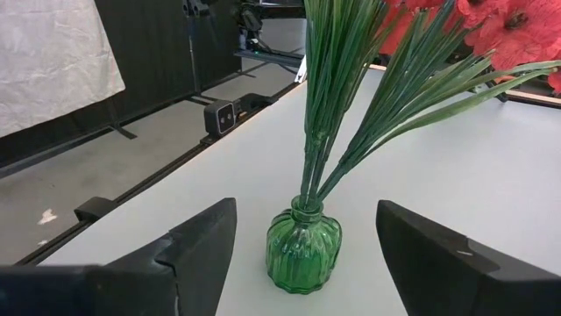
Prompt: Let me know the depth of the small green vase. Report lengths in cm. Reply in plain English.
Response: Maybe 22.8cm.

Prompt: Tell me the width of the small green vase in the real world. Report lengths in cm. Reply in plain English.
Response: Around 6.3cm across.

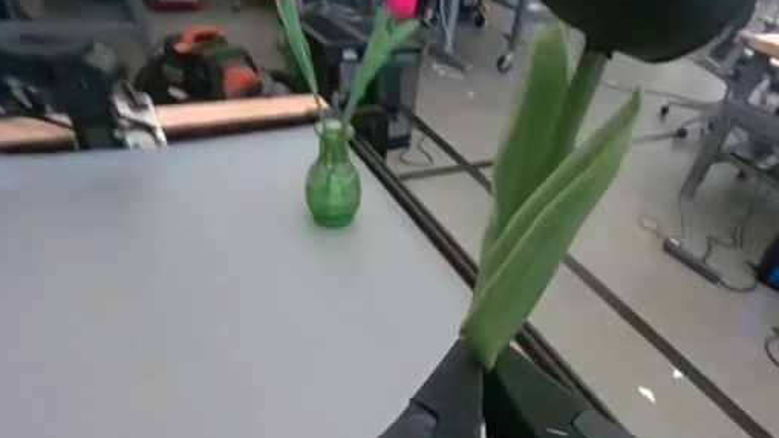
Prompt: Let me know the depth of the leaf at pixel [530, 248]. Report lengths in cm. Reply in plain English.
Response: Maybe 9.8cm.

Prompt: Tell me the width of the green vase at pixel [332, 176] in the real world. Report lengths in cm. Reply in plain English.
Response: Around 6.4cm across.

